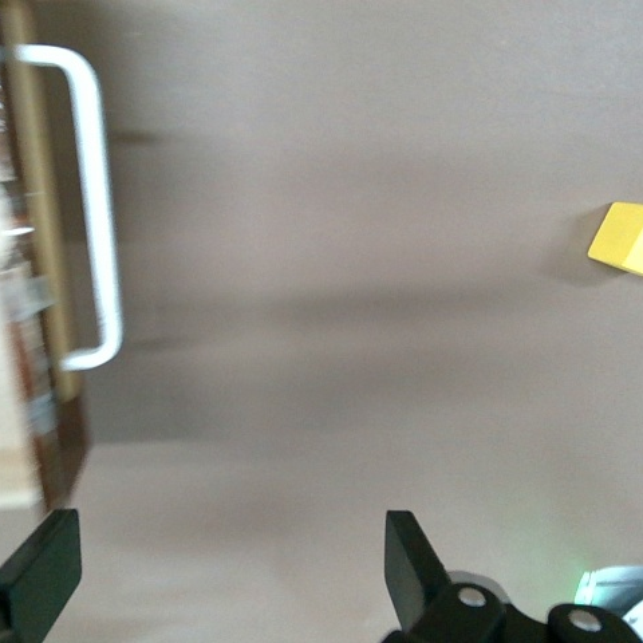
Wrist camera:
If the gripper pushed the handle sideways away from itself, which way would the handle slide, right or left, from the camera's view?
Answer: Left.
If you swept your eyes down from the top edge of the picture, which of the block at (642, 240) or the handle would you come to first?
Answer: The handle.
Which side of the handle, right or left as the camera sees it, would you poke so that it slides farther from the block at (642, 240)?
Answer: Right.
Is it correct to say that the handle sits farther from the camera than the block at (642, 240)?
Answer: No.
